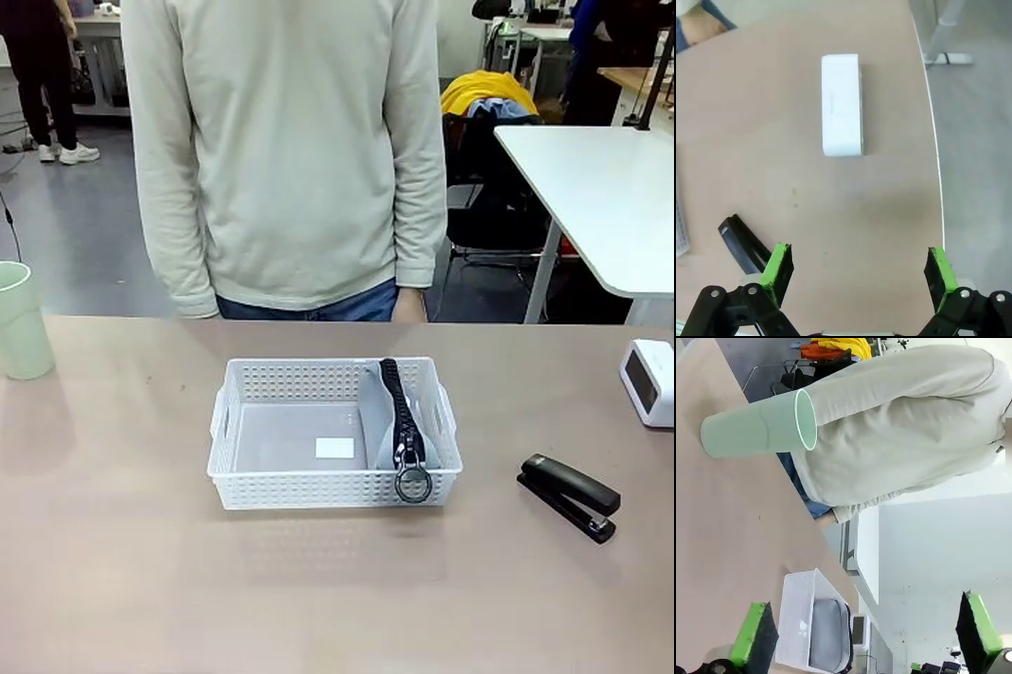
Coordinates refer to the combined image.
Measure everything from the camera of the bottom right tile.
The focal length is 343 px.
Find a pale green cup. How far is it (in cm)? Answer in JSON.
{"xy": [758, 426], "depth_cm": 44.2}
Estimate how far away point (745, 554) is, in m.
0.576
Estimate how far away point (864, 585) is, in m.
1.734
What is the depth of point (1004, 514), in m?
2.733
